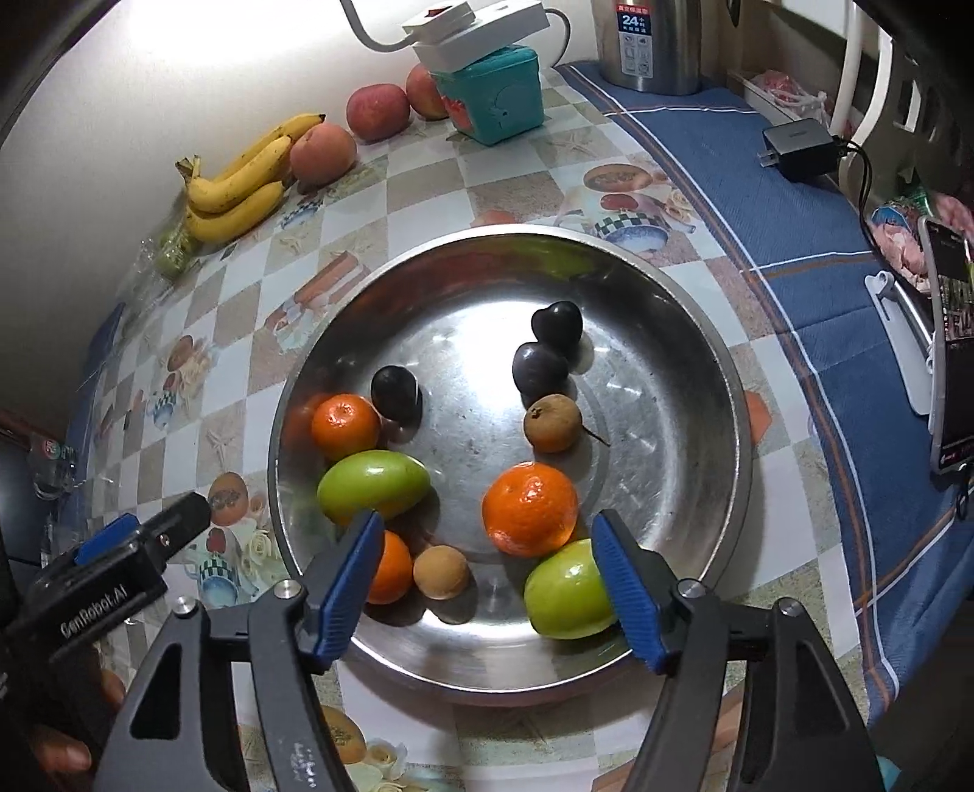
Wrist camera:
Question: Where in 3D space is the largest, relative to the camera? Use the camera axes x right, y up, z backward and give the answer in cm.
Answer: [1.7, -3.3, -13.6]

